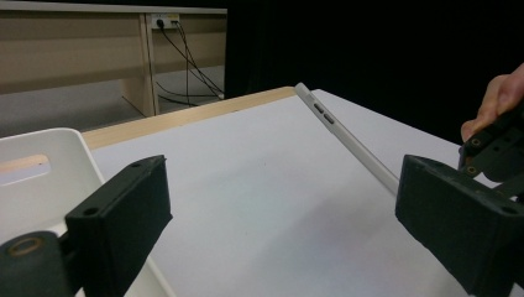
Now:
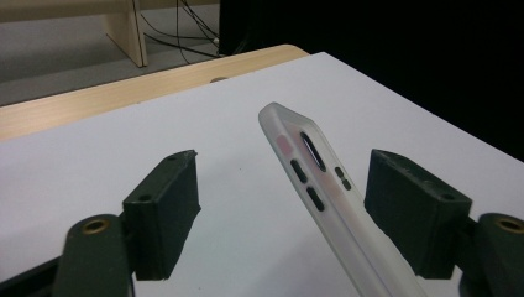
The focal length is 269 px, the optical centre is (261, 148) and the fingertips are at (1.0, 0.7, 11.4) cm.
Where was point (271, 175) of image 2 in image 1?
[290, 166]
